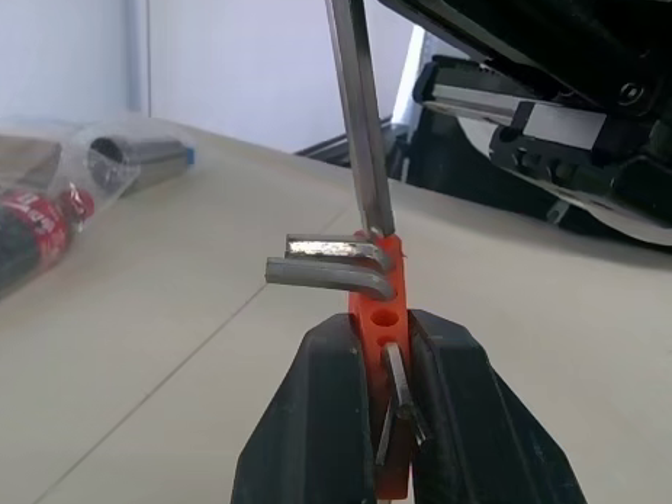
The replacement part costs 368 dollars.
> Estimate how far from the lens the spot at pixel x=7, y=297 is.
0.415 metres from the camera.
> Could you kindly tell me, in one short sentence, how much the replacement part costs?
The replacement part costs 368 dollars.
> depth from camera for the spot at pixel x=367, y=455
Around 0.062 metres.
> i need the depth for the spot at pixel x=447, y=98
About 0.146 metres from the camera.
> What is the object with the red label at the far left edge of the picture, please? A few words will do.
A bottle of dark soda
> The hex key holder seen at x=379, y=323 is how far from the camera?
Its depth is about 0.090 metres.
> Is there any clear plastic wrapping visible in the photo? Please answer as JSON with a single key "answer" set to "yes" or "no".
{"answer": "yes"}
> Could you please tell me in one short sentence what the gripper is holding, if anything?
The gripper is holding an orange-red holder with metal hex keys in it.
